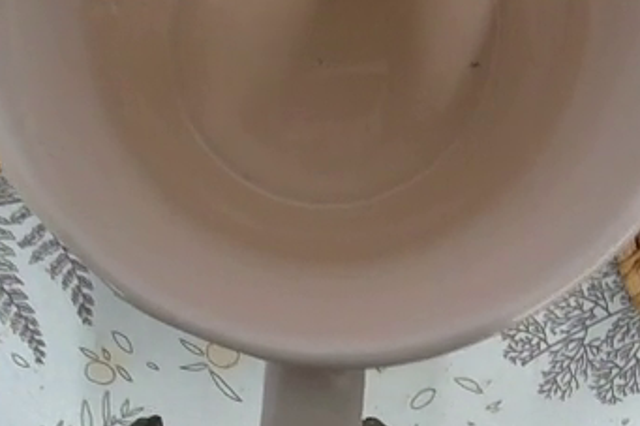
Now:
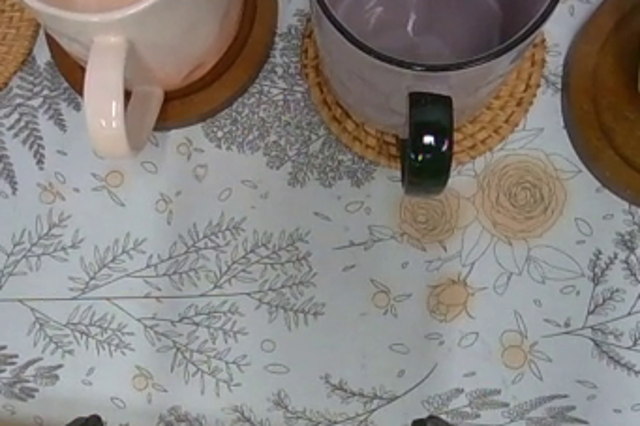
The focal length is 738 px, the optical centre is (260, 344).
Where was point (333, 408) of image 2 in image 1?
out of view
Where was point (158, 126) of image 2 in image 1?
hidden
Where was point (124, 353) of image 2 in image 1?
out of view
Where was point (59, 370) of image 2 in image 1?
out of view
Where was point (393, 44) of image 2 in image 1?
out of view
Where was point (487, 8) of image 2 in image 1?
out of view
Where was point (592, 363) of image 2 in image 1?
out of view
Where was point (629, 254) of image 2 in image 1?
out of view
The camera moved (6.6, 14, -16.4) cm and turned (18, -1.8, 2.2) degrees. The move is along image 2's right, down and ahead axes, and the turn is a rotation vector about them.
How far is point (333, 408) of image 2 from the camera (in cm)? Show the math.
In image 1: out of view, so can't triangulate
Depth by eye ≈ 33.3 cm
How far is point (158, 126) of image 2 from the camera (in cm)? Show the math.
In image 1: hidden, so can't triangulate
Depth by eye ≈ 33.7 cm
